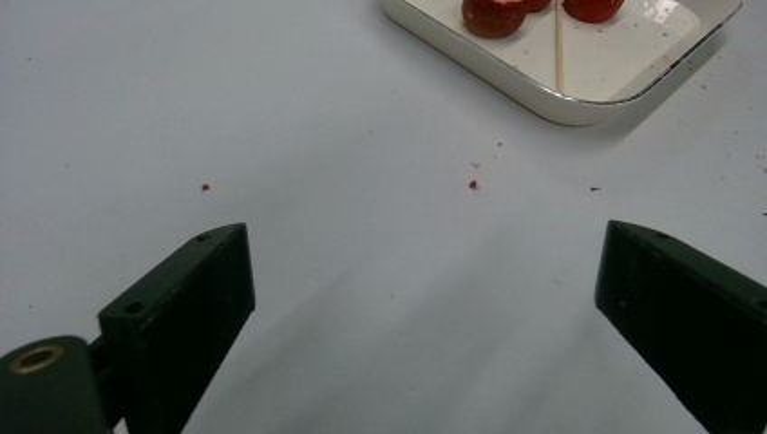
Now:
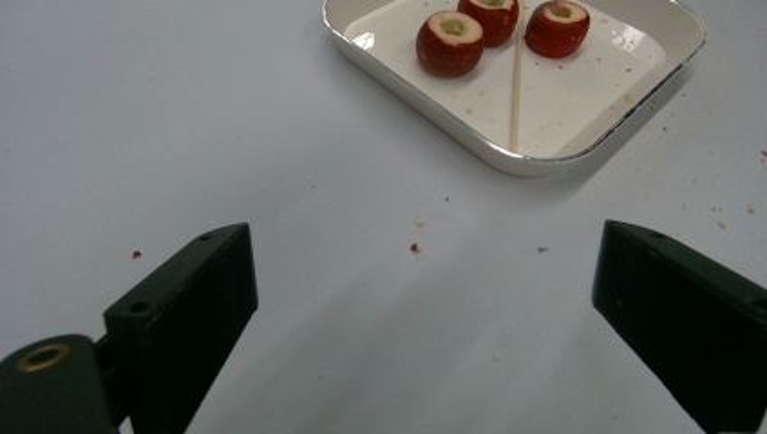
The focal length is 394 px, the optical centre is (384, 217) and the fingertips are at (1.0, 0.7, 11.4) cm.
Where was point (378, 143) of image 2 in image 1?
[430, 94]
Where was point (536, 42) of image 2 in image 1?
[576, 7]
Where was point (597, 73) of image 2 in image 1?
[635, 37]
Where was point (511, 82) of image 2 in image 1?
[554, 43]
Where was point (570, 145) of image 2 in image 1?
[615, 97]
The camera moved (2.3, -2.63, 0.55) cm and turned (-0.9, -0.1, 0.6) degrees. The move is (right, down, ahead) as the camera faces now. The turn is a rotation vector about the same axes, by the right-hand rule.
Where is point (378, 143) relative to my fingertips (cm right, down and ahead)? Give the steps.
Match in image 1: (430, 94)
Lens distortion: small
Corrected for the turn = (430, 94) rotated by (0.9, 0.1, -0.6) degrees = (430, 87)
Parallax in y = 87 - 143 = -56 px
Pixels from centre = 87 - 217 = -130 px
Depth = (focal length × move down - pixels from centre × move ahead) / parallax = (394 × (-2.63) - (-130) × 0.55) / (-56) = (-1036.22 - (-71.5)) / (-56) = -964.72 / (-56) = 17.2 cm
Right of the camera = (x - centre x) × depth / focal length = (378 - 384) × 17.2 / 394 = -0.3 cm
Down from the camera = (y - centre y) × depth / focal length = (143 - 217) × 17.2 / 394 = -3.2 cm
Offset = (right, down, depth) - fingertips = (-0.3, -3.2, 17.2) - (1.0, 0.7, 11.4) = (-1.3, -3.9, 5.8) cm
If I closed now, would that point be between the fingertips? no
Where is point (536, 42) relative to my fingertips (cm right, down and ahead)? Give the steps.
Match in image 1: (576, 7)
Lens distortion: small
Corrected for the turn = (576, 7) rotated by (0.9, 0.1, -0.6) degrees = (576, -3)
Parallax in y = -3 - 42 = -45 px
Pixels from centre = -3 - 217 = -220 px
Depth = (focal length × move down - pixels from centre × move ahead) / parallax = (394 × (-2.63) - (-220) × 0.55) / (-45) = (-1036.22 - (-121)) / (-45) = -915.22 / (-45) = 20.3 cm
Right of the camera = (x - centre x) × depth / focal length = (536 - 384) × 20.3 / 394 = 7.8 cm
Down from the camera = (y - centre y) × depth / focal length = (42 - 217) × 20.3 / 394 = -9.0 cm
Offset = (right, down, depth) - fingertips = (7.8, -9.0, 20.3) - (1.0, 0.7, 11.4) = (6.8, -9.7, 8.9) cm
If I closed now, would that point be between the fingertips? no
